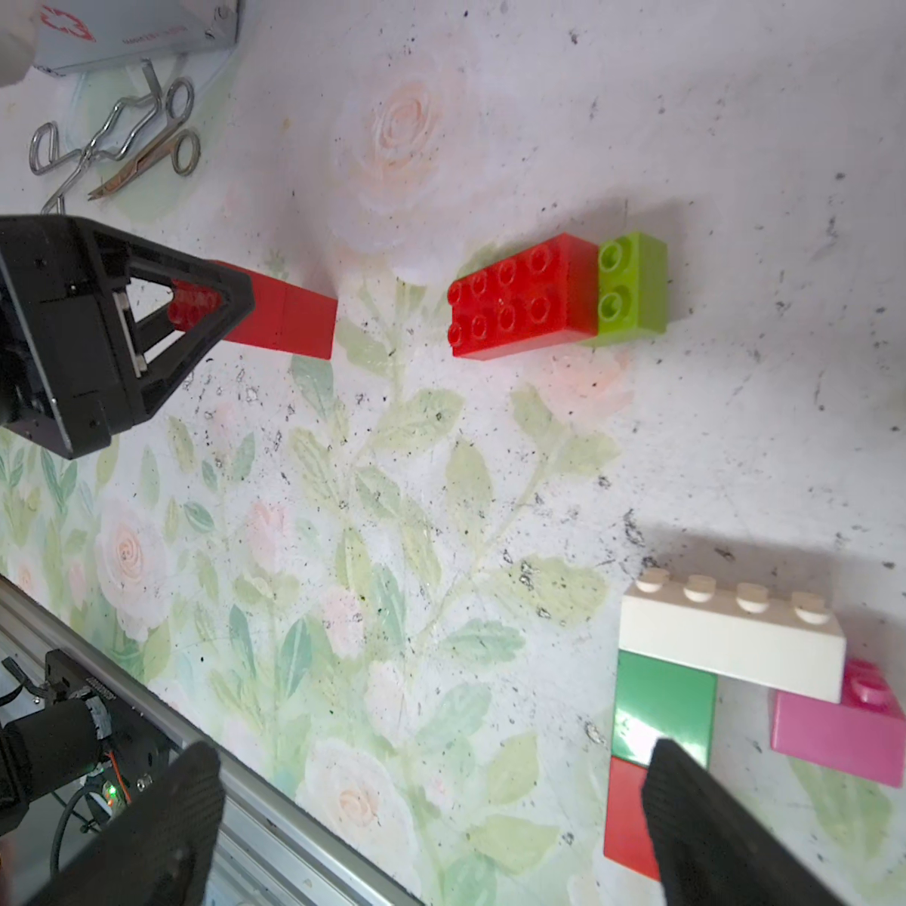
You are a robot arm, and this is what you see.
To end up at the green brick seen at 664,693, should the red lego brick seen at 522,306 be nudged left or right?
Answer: right
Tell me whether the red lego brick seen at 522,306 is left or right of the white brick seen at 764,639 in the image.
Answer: left
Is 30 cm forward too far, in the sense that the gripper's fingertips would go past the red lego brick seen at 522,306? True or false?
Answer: true
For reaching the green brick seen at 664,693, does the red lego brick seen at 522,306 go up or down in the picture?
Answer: down
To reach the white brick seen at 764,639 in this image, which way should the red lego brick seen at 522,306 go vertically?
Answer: down
